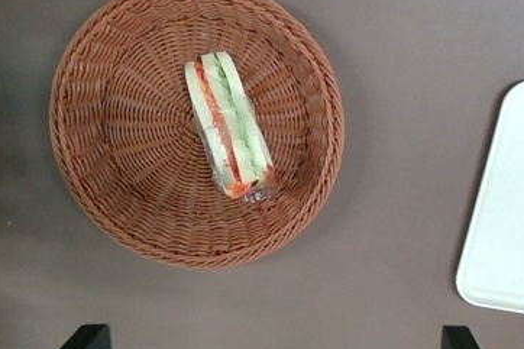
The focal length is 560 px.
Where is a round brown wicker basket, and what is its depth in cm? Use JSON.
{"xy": [117, 89], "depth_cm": 59.1}
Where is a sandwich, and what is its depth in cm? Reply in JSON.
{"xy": [229, 125], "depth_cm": 51.2}
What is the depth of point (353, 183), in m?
0.62
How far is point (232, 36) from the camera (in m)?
0.57
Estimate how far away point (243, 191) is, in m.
0.51
